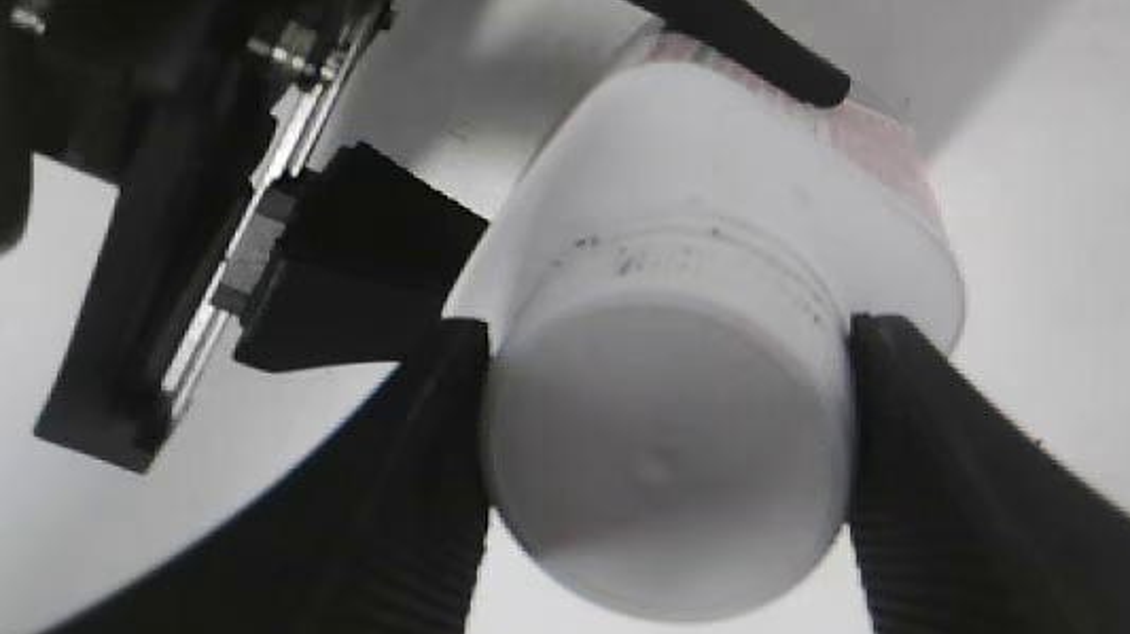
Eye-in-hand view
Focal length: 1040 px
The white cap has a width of 0.033 metres.
